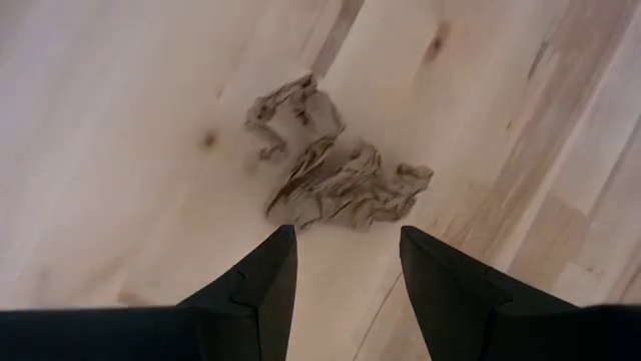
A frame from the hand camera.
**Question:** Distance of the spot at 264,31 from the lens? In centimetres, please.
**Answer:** The camera is 17.2 cm from the spot at 264,31.

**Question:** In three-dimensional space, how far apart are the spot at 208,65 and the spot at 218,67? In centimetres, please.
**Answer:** approx 0.5 cm

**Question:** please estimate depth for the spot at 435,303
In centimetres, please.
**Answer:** Close to 7.8 cm.

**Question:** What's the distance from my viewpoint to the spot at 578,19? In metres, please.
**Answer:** It's 0.222 m away.

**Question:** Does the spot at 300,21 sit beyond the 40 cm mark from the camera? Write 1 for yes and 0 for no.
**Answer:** 0

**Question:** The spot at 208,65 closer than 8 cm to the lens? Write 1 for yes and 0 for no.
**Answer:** 0

